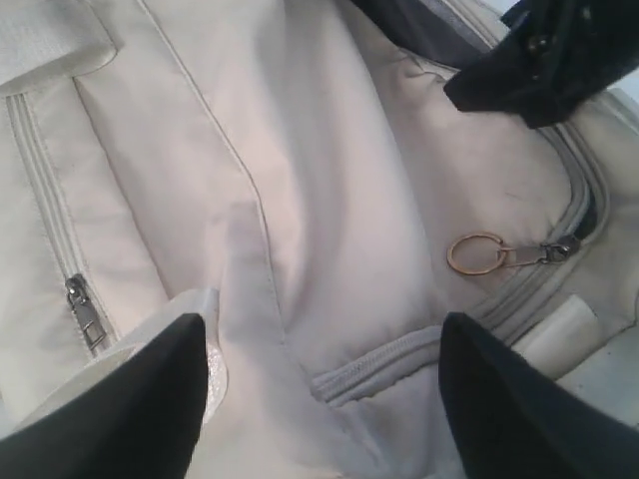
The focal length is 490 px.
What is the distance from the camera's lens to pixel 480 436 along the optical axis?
95 mm

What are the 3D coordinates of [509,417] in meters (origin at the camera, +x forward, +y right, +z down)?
(0.082, 0.032, 0.033)

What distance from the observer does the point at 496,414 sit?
0.088 metres

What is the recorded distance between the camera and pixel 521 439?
0.253ft

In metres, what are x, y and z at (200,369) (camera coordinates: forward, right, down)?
(0.112, -0.027, 0.034)

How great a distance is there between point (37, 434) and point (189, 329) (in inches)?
1.50

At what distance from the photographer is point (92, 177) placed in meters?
0.262

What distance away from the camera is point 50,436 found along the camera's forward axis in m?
0.069

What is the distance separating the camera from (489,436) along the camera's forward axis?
0.298 ft

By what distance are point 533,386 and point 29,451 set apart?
0.077 m

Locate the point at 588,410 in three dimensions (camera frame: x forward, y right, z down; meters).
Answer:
(0.077, 0.042, 0.030)

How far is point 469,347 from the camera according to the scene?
0.099 metres

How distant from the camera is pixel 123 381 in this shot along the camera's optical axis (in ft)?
0.281

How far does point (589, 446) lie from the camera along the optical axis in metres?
0.066

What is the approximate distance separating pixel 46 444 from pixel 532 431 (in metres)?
0.068
